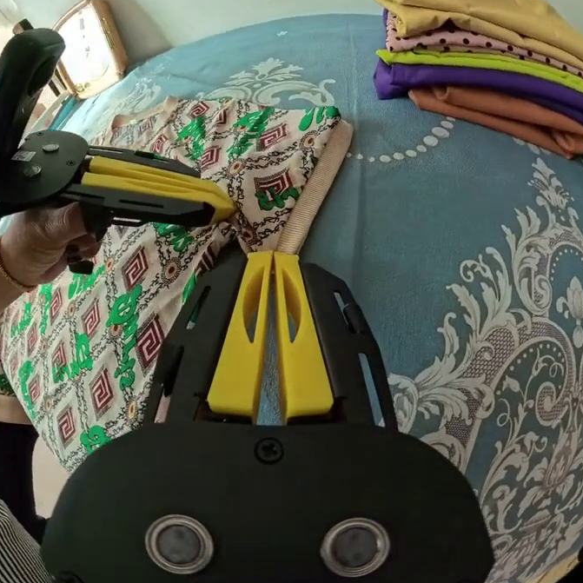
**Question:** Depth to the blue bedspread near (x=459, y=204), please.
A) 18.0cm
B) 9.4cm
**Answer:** A

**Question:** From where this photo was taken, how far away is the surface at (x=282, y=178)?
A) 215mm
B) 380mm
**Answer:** A

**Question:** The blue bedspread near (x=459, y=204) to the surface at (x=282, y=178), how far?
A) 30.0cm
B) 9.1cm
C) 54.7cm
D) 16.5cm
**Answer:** D

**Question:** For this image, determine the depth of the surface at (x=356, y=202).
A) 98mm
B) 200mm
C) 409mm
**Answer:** B

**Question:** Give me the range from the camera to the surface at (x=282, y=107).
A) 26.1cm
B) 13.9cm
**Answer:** A

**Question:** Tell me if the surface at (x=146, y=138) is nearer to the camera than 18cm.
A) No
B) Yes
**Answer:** A

